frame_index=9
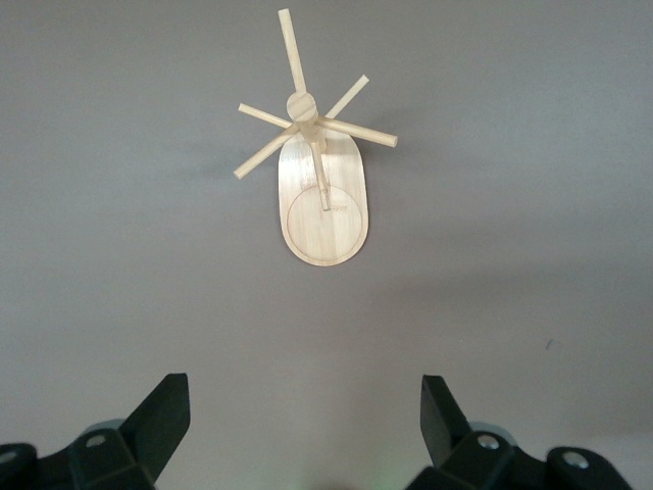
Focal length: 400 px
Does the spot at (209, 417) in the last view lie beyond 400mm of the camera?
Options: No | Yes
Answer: Yes
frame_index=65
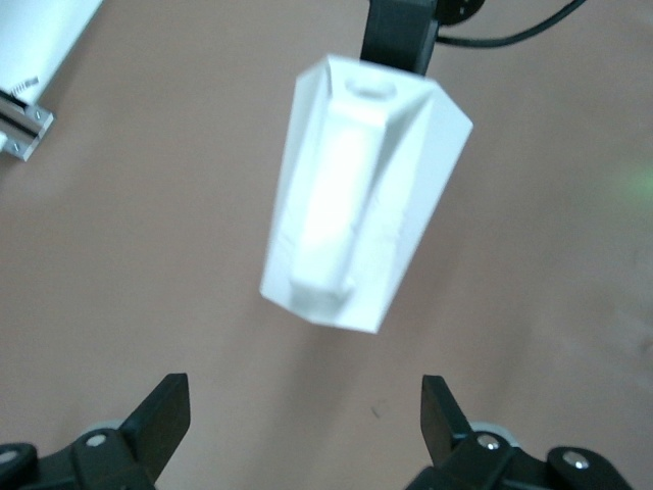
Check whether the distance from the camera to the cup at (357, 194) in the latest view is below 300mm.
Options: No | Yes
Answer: Yes
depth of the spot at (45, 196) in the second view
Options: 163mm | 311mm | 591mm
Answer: 591mm
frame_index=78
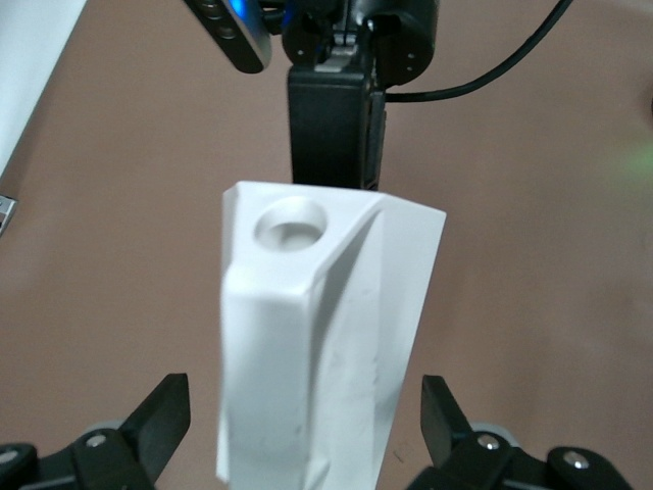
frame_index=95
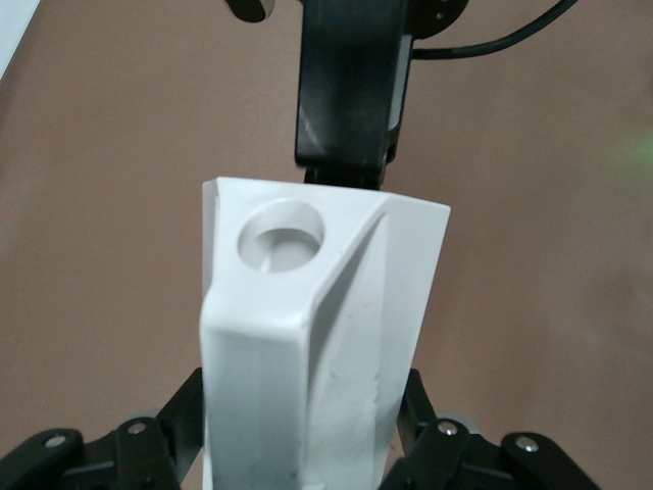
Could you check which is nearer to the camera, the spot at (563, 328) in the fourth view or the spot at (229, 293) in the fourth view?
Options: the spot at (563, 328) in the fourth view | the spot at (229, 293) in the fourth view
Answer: the spot at (229, 293) in the fourth view
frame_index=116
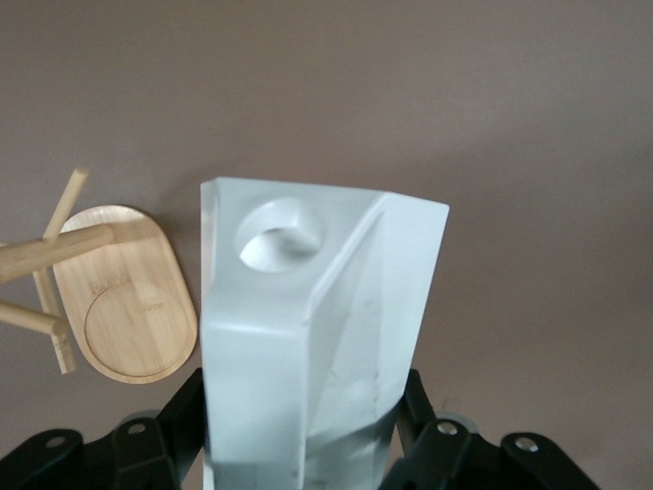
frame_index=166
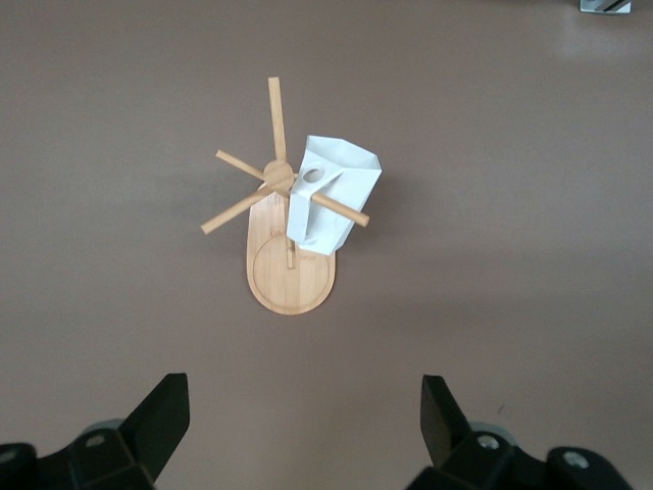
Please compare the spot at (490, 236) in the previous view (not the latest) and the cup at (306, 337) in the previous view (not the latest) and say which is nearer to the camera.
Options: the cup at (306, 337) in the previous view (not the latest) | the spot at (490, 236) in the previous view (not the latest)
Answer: the cup at (306, 337) in the previous view (not the latest)
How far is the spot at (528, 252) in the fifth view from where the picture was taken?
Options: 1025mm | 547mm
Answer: 547mm
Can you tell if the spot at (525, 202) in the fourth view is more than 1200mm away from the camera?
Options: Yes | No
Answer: No
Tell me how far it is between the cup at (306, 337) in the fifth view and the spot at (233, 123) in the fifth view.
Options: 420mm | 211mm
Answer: 420mm
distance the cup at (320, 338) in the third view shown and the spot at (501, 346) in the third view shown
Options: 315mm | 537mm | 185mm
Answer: 537mm
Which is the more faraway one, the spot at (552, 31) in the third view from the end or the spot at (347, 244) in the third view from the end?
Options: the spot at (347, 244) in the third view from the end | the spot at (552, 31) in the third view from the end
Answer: the spot at (552, 31) in the third view from the end
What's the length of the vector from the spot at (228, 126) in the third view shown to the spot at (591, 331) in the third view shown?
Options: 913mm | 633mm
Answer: 633mm
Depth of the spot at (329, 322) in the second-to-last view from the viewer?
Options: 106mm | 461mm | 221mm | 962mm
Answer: 106mm
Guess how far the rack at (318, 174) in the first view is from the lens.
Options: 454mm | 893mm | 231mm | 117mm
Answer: 454mm
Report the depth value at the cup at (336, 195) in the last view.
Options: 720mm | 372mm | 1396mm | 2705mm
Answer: 372mm
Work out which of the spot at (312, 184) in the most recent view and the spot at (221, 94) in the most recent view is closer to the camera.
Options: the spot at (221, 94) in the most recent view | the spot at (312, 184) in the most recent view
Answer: the spot at (312, 184) in the most recent view
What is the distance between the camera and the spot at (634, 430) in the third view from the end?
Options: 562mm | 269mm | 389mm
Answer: 562mm
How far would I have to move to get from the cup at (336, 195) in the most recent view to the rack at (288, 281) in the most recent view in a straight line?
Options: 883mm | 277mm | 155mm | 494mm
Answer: 277mm
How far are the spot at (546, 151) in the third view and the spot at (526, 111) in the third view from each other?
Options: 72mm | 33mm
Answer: 72mm
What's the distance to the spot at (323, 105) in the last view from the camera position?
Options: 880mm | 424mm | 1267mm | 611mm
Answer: 611mm
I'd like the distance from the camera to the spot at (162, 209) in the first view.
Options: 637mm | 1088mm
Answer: 637mm
